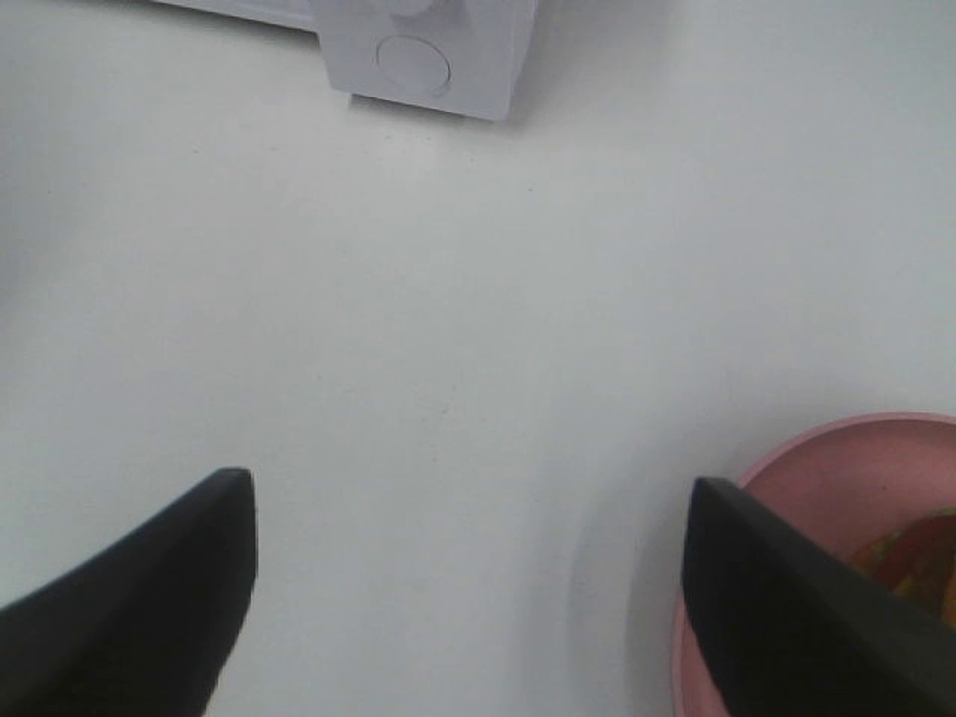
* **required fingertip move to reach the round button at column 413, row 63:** Left 0.025m, up 0.064m, forward 0.271m.
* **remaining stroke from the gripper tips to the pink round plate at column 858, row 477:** 0.160m.
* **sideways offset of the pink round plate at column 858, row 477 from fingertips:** Right 0.157m.
